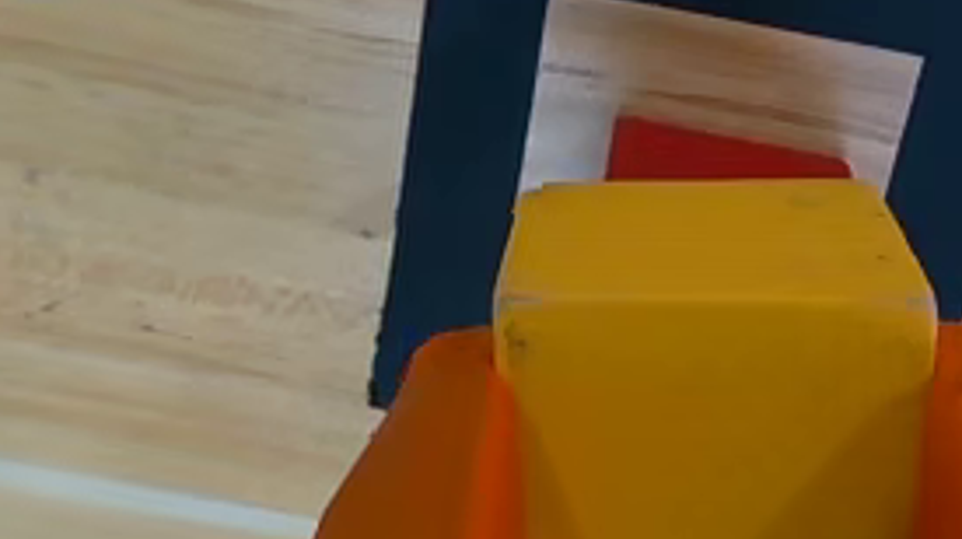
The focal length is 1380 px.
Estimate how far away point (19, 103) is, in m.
0.23
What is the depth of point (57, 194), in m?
0.24
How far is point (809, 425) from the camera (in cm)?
13.2
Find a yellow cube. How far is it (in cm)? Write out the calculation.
Pixel: (711, 341)
Edges: (519, 414), (918, 414)
Size in the image = 918 - 519 = 399 px
Actual size ≈ 3.8 cm
Depth = focal length * actual size / size in the image = 1380 * 3.8 / 399 = 13.1 cm
